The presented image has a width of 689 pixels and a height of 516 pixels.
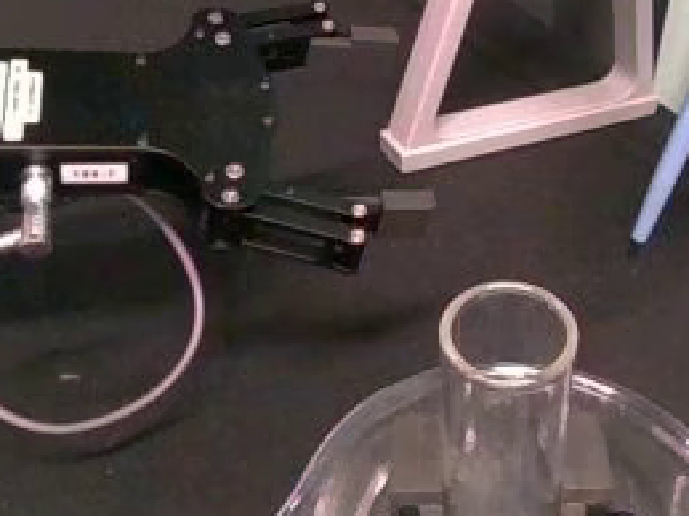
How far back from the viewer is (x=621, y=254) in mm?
477

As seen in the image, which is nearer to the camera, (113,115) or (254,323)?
(113,115)

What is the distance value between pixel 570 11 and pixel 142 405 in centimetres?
64.7

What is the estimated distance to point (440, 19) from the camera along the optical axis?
0.484m

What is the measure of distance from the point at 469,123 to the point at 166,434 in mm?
238

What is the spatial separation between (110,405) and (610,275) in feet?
0.718

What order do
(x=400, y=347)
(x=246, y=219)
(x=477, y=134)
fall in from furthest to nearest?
1. (x=477, y=134)
2. (x=400, y=347)
3. (x=246, y=219)

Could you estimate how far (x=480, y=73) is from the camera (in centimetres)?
60.5

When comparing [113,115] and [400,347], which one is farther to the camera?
[400,347]

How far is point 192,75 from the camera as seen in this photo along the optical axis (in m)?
0.355

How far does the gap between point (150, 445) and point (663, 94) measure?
70.0 cm

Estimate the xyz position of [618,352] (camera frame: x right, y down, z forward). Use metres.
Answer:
(0.111, 0.038, 0.427)

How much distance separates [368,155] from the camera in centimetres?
53.0

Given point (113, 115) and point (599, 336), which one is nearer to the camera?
point (113, 115)

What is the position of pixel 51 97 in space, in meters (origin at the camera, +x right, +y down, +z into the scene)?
(-0.093, -0.052, 0.338)

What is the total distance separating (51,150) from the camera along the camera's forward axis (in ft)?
1.083

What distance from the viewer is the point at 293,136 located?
54.2 cm

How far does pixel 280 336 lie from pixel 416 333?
55 millimetres

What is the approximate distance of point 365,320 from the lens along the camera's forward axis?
1.434ft

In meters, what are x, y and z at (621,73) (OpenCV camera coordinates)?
(0.154, -0.103, 0.569)

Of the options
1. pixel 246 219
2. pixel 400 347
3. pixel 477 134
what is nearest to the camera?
pixel 246 219

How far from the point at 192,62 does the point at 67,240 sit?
0.143 meters

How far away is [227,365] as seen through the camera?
0.415m
